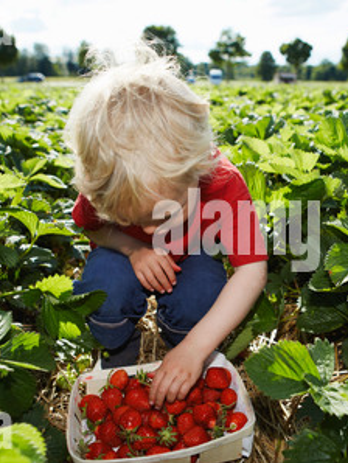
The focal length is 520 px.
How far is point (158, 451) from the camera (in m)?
0.575
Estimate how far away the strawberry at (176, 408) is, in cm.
61.2
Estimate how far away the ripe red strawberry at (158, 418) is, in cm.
60.5
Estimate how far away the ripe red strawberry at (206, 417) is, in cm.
61.1
